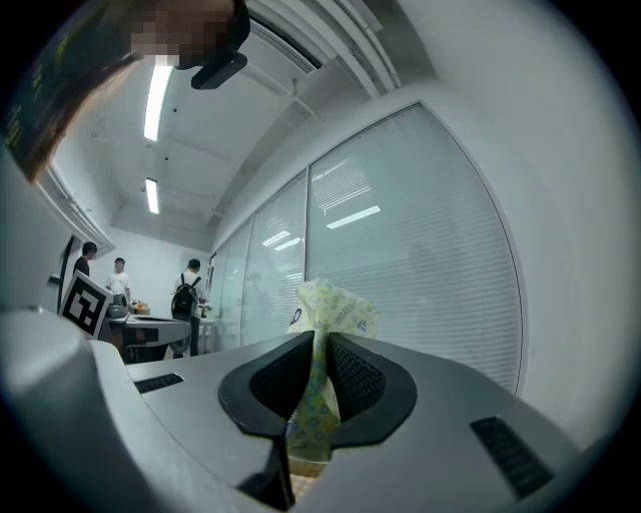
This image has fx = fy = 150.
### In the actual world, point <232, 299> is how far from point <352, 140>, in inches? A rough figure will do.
Around 89 in.

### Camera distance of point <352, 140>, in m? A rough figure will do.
Point <352, 140> sits about 1.01 m away.

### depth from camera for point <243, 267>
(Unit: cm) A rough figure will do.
Depth: 181 cm.

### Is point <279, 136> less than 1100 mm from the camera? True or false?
false

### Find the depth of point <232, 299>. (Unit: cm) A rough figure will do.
187 cm, roughly.

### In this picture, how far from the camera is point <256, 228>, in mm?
Around 1784 mm.

